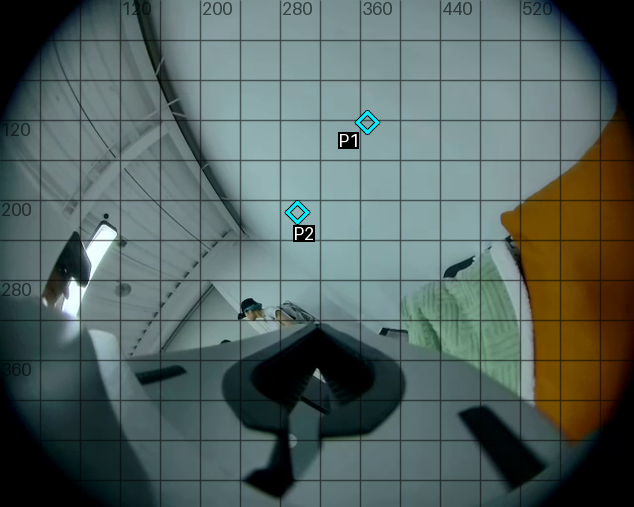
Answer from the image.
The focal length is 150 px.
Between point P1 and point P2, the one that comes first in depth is point P1.
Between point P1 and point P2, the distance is 60.6 cm.
